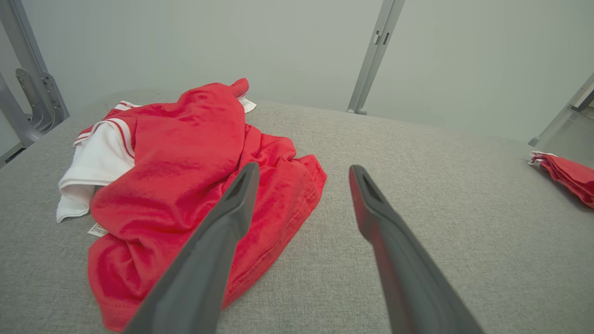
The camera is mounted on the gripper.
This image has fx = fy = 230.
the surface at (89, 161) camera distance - 19.5 cm
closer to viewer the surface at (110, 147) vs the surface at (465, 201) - the surface at (110, 147)
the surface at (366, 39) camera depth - 66.6 cm
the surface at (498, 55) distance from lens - 74.8 cm
